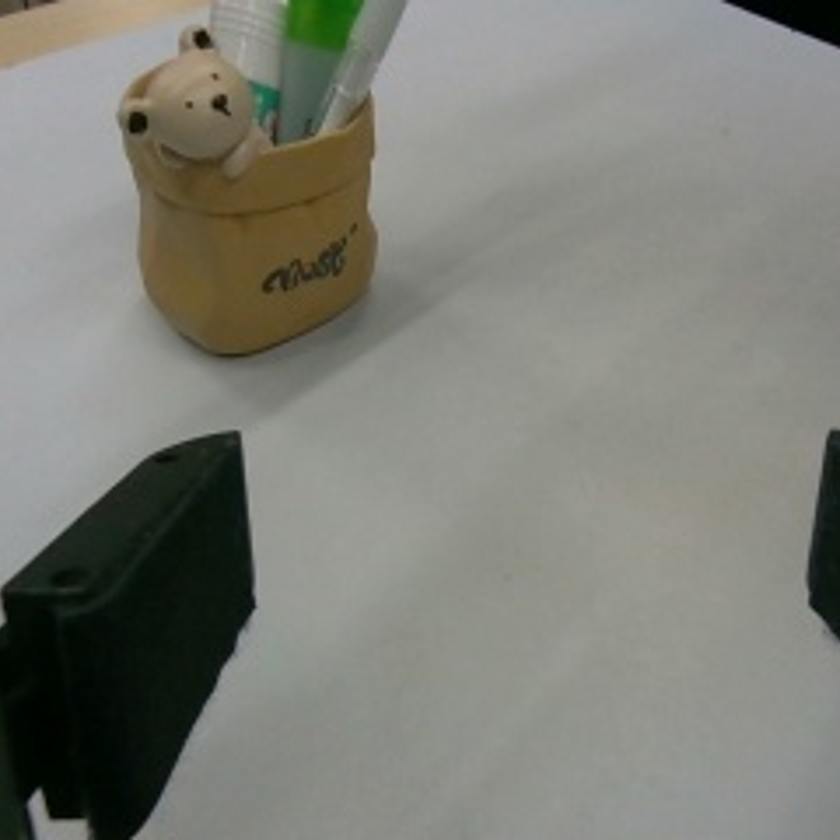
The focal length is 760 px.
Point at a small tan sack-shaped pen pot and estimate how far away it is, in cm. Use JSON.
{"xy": [257, 243], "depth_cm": 23.8}
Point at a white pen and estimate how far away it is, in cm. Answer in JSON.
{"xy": [330, 117], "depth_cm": 23.8}
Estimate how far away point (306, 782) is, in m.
0.185
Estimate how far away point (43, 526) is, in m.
0.221
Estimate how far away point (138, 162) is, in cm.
22.7
